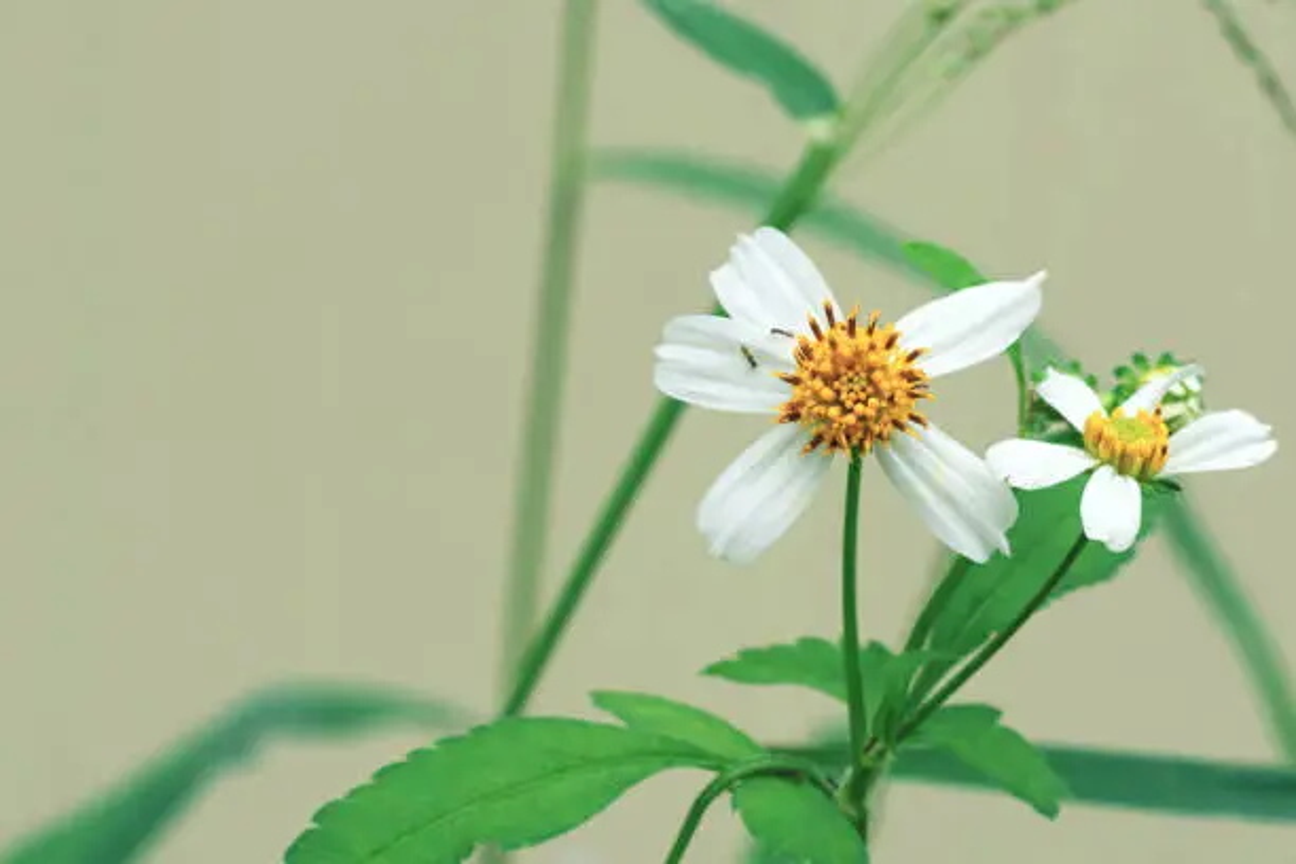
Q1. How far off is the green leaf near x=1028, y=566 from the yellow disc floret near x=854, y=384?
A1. 0.9 inches.

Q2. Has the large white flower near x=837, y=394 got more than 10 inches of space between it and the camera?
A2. Nope.

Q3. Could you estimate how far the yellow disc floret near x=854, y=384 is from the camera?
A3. 6.2 inches.

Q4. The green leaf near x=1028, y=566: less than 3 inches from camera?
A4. Nope.

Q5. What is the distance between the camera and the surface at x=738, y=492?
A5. 6.1 inches.

